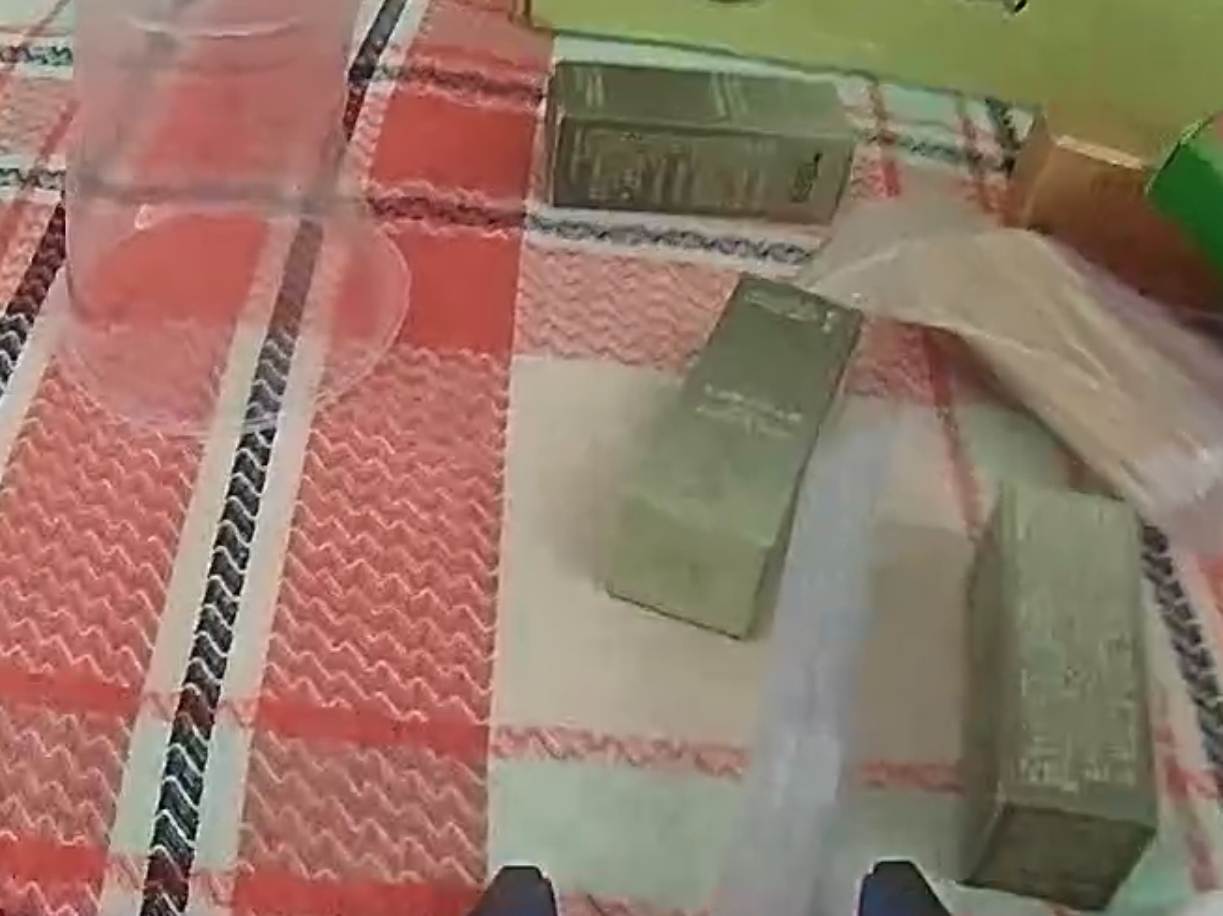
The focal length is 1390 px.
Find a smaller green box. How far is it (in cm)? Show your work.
Pixel: (705, 513)
Edge pixels: (651, 425), (803, 476)
Size in pixels = sqrt((803 - 651)**2 + (476 - 425)**2) = 160 px
Real size ~ 2.5 cm
Depth = focal length * real size / size in pixels = 1390 * 2.5 / 160 = 21.7 cm
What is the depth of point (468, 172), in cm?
27.8
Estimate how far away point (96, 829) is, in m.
0.169
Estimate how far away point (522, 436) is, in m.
0.232
